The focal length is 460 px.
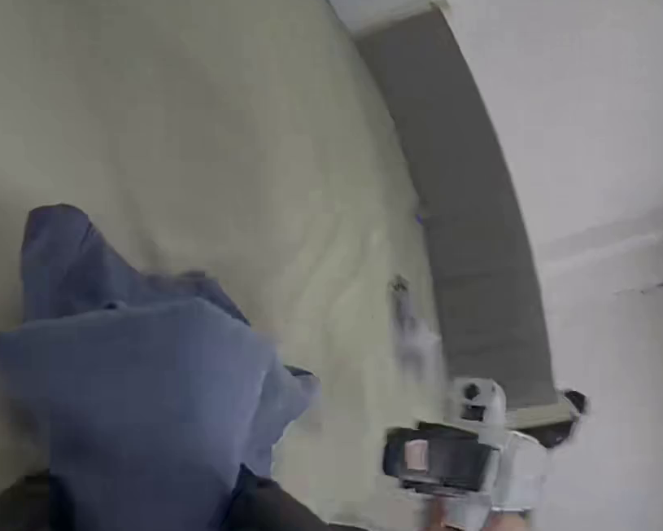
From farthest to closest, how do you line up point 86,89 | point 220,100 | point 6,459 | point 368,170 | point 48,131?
1. point 368,170
2. point 220,100
3. point 86,89
4. point 48,131
5. point 6,459

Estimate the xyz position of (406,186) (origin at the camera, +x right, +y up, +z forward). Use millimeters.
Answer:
(191, 191, 1149)

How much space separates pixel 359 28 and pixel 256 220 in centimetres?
125.2

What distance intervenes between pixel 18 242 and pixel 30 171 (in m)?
0.031

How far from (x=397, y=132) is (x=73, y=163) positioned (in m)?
1.172

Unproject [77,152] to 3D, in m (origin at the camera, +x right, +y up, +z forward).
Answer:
(-0.105, 0.050, 0.172)

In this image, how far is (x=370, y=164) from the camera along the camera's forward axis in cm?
88.0

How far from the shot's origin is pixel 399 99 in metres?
1.276

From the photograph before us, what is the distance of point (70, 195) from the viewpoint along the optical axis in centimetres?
16.4

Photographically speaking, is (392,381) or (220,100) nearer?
(220,100)

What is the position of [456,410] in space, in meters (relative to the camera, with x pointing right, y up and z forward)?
(0.113, -0.120, 0.386)

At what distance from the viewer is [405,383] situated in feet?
2.680

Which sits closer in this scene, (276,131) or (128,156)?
(128,156)

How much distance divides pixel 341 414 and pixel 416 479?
6.29 inches

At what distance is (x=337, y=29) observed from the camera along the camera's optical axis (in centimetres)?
107.7

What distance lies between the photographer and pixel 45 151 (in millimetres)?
154

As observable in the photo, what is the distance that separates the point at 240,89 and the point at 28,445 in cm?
32.4

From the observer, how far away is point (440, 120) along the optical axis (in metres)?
1.235

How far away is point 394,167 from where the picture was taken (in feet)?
3.576

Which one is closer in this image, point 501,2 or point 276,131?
point 276,131

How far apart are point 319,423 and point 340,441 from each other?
0.065m

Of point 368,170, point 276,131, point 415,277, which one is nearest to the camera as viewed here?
point 276,131

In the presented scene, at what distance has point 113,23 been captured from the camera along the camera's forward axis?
0.699 ft
